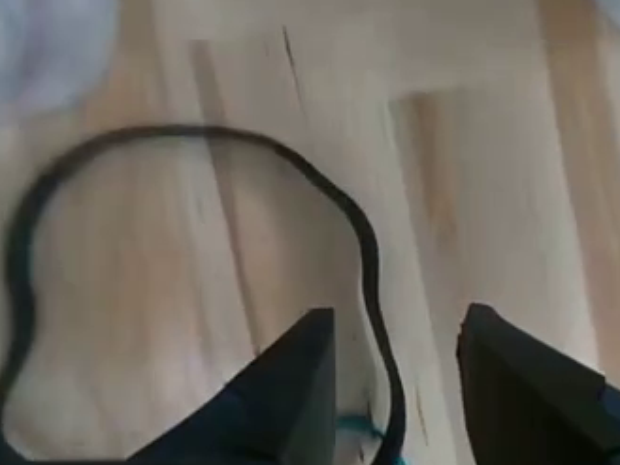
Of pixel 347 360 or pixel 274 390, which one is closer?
pixel 274 390

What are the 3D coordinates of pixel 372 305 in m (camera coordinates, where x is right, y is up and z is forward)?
(0.016, -0.019, 0.157)

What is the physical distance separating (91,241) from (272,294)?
0.151 feet

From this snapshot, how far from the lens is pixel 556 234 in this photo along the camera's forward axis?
0.521 feet

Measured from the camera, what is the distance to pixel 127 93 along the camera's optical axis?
15.1cm

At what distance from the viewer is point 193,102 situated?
0.152m

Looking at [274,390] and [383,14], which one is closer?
[274,390]

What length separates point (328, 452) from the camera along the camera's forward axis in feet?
0.313

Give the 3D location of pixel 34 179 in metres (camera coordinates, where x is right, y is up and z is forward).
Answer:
(-0.066, 0.013, 0.151)

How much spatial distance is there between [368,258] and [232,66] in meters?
0.059

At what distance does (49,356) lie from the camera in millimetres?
154

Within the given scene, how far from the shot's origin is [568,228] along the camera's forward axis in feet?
0.521

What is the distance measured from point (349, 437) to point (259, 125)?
83mm

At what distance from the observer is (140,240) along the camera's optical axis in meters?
0.153

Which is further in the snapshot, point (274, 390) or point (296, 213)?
point (296, 213)

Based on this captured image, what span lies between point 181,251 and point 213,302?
0.015 meters

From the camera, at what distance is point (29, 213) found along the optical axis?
151mm

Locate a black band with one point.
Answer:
(187, 247)
